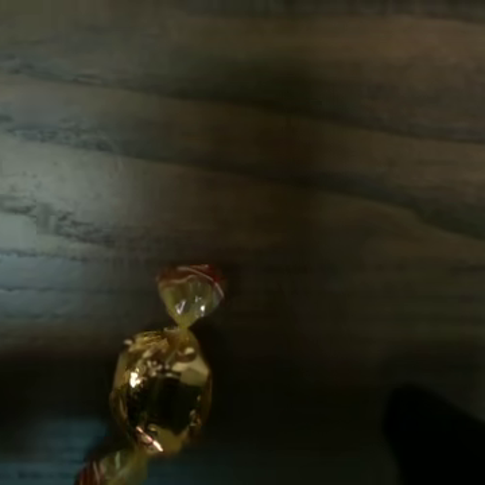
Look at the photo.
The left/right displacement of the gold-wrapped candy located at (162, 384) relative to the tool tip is 0.2in to the left.
